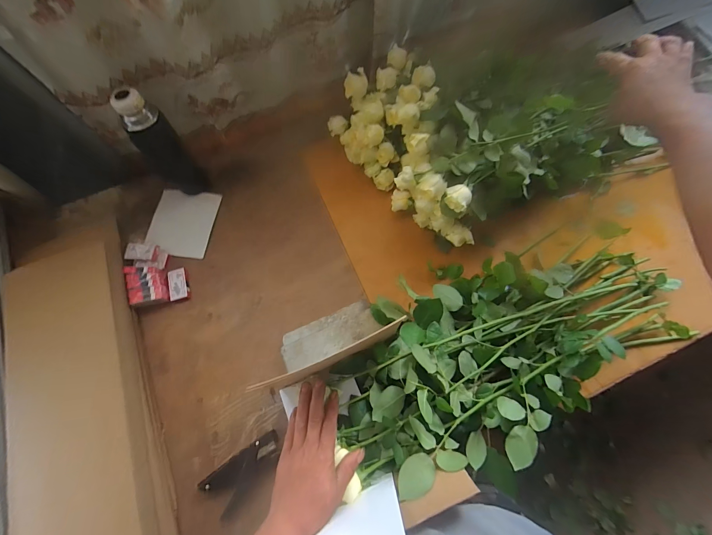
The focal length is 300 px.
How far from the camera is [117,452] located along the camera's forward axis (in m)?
0.51

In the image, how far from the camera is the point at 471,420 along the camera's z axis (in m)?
0.47

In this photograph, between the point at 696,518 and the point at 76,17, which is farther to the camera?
the point at 696,518

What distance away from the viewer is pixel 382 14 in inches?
25.92

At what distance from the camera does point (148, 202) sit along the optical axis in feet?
2.48

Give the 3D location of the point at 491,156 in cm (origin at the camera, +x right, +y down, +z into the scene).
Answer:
(23.8, -19.5, 52.9)

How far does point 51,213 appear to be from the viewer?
0.75 m

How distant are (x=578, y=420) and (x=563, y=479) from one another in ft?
0.73

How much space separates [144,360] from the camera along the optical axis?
61.2 centimetres

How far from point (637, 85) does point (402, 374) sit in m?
0.50

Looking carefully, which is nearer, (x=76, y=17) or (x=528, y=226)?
(x=76, y=17)

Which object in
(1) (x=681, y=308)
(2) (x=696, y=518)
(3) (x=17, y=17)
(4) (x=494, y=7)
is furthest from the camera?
(2) (x=696, y=518)

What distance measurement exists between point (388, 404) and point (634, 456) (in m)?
1.27

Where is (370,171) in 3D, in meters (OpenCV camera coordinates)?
(0.035, -0.227, 0.713)

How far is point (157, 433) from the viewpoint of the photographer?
570mm

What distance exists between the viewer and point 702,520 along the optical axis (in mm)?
1068

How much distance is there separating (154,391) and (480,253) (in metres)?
0.75

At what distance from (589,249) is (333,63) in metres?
0.72

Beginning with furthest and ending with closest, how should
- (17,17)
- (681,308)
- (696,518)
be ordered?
(696,518)
(681,308)
(17,17)

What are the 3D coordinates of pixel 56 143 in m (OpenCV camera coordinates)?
(-0.679, -0.280, 0.682)

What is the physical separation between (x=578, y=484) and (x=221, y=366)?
1.39 m

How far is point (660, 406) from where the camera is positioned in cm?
112.2
